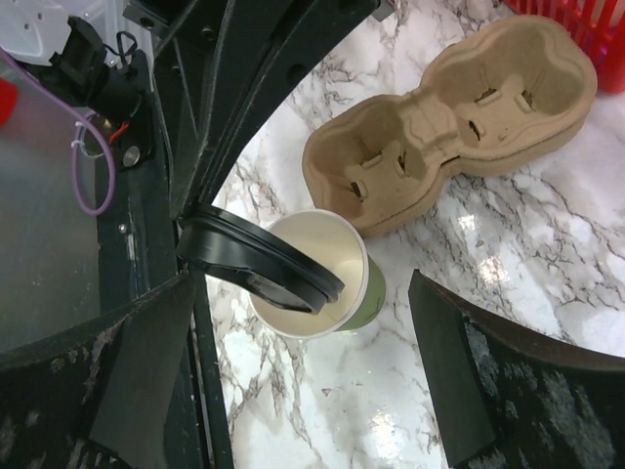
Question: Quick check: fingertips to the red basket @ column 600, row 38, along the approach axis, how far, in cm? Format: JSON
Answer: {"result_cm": 19.1}

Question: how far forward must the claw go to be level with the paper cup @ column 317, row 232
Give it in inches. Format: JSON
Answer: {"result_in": 3.7}

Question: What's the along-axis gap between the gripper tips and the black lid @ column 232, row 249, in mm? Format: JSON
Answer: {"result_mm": 17}

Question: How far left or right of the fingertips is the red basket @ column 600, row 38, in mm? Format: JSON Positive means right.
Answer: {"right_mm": 204}

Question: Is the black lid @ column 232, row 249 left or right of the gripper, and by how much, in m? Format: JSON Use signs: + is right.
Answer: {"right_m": -0.028}

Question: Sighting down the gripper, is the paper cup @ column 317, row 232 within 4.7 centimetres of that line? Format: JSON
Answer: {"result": false}

